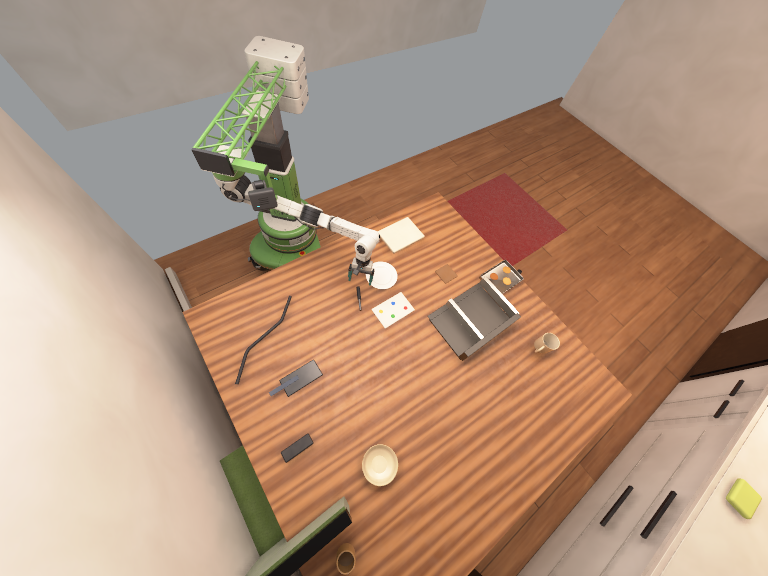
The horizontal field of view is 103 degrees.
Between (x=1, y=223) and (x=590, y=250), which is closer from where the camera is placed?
(x=1, y=223)

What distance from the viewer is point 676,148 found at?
3.445 m

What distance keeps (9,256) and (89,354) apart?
0.334 m

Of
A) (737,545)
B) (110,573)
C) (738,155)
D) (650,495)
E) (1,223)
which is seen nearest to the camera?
(110,573)

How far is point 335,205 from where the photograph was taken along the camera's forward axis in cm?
294.3

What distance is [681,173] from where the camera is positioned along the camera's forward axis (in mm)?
3509

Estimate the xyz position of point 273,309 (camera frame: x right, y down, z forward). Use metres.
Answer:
(-0.567, 0.110, 1.579)

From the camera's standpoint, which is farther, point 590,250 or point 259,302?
point 590,250

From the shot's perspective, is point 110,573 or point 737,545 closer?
point 110,573

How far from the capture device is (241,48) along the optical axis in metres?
3.290

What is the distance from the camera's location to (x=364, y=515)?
1.224 m

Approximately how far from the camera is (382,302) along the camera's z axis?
166.9 cm

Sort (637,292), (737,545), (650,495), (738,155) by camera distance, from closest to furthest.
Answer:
(737,545), (650,495), (637,292), (738,155)

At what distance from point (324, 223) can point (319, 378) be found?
0.734 metres

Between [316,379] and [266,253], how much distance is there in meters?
1.246

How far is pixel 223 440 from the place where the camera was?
166.0cm

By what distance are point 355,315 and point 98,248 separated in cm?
125.7

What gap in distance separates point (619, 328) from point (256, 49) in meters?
3.287

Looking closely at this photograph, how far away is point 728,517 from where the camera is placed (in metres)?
1.235

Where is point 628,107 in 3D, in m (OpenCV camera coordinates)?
(2.878, -2.125, 3.622)

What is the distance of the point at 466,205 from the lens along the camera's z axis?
123.23 inches

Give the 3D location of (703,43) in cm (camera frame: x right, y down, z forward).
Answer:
(305.2, -233.5, 293.9)

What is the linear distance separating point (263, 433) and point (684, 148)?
191.30 inches
